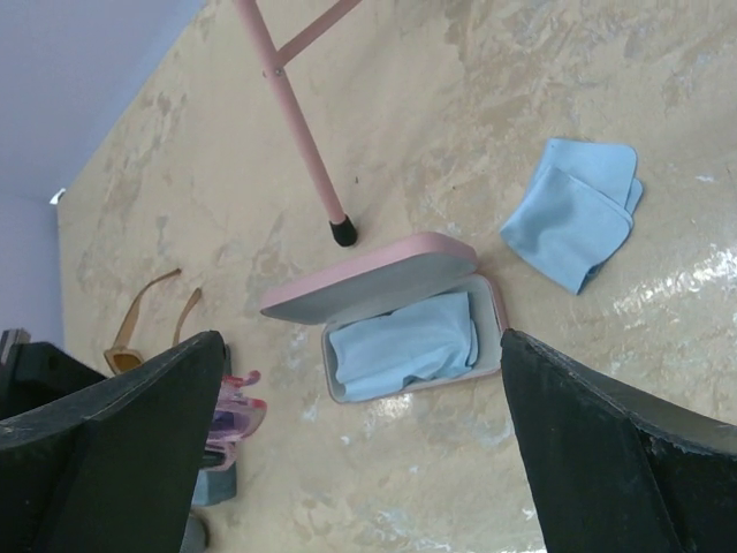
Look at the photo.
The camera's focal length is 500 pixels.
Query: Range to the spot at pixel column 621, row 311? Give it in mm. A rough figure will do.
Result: 297 millimeters
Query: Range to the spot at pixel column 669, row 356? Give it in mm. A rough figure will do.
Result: 278 millimeters
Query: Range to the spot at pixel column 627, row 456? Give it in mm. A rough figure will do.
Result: 79 millimeters
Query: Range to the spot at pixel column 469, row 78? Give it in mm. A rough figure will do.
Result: 383 millimeters
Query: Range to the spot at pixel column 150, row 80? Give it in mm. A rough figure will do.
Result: 744 millimeters
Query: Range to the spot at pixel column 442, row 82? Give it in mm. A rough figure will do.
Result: 399 millimeters
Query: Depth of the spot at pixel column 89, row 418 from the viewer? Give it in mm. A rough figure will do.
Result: 82 millimeters
